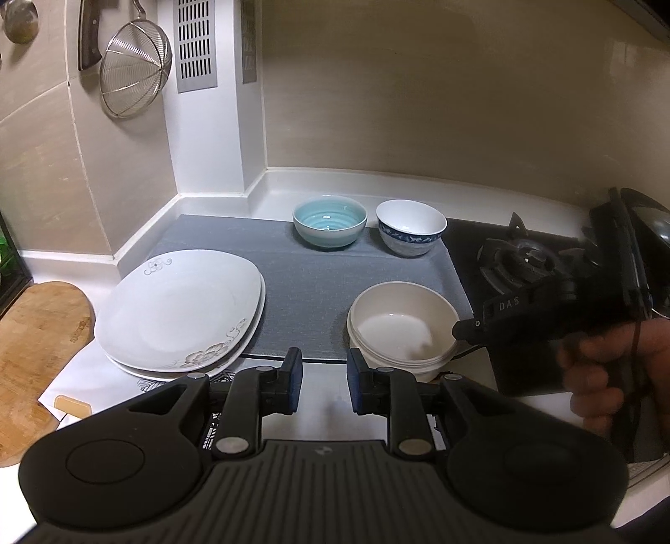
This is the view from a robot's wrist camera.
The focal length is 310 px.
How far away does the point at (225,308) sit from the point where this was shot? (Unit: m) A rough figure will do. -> approximately 0.37 meters
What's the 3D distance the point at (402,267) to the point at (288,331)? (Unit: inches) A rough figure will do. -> approximately 8 inches
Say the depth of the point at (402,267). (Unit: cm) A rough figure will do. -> approximately 47 centimeters
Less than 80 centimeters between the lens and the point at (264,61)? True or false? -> true
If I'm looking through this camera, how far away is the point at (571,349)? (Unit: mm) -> approximately 170 millimeters
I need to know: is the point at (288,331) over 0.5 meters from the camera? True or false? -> false
